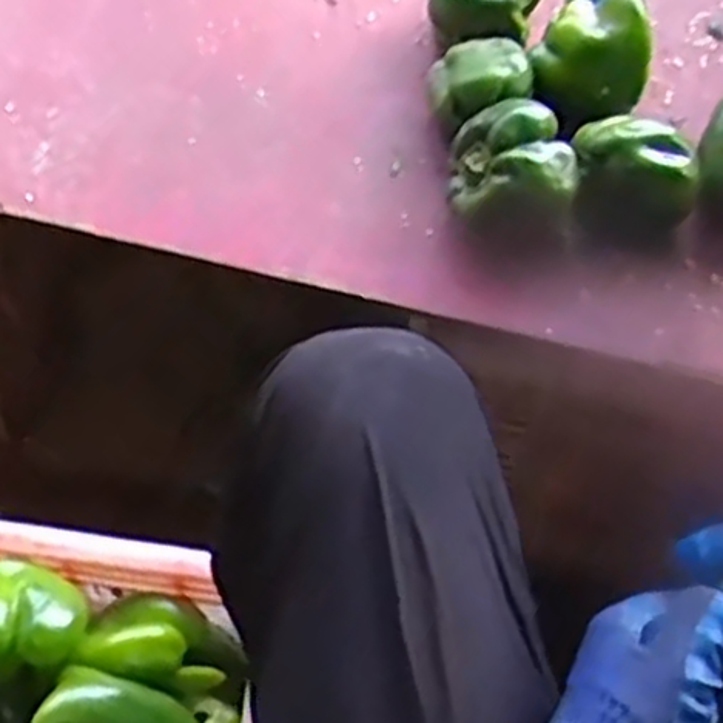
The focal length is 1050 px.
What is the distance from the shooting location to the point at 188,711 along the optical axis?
22.94 inches

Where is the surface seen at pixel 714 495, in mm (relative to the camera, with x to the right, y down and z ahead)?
(239, 91, 717)

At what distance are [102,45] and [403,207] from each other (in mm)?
243

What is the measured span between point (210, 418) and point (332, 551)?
0.452 metres

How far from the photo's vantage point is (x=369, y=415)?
432 millimetres

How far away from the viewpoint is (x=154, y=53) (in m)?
0.716

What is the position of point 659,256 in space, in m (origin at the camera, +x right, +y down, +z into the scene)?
(0.182, -0.064, 0.643)

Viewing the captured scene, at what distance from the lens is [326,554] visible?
43.3cm

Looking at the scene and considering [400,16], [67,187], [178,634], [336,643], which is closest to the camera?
[336,643]

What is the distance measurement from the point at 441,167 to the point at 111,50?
0.800 ft

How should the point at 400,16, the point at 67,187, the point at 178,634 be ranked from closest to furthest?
the point at 178,634
the point at 67,187
the point at 400,16

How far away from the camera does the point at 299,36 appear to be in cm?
72.2

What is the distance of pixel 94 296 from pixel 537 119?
1.265 ft

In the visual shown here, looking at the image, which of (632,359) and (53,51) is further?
(53,51)

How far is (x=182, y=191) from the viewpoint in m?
0.663

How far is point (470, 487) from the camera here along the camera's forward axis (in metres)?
0.455

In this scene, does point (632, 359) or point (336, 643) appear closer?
point (336, 643)

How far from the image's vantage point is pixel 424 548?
43.8 cm

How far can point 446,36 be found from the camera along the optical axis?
717 millimetres

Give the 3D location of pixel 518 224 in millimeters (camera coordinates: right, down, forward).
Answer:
(92, -80, 617)

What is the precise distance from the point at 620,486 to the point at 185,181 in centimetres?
36.0

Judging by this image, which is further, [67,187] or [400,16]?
[400,16]

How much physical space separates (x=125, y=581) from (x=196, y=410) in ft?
0.892
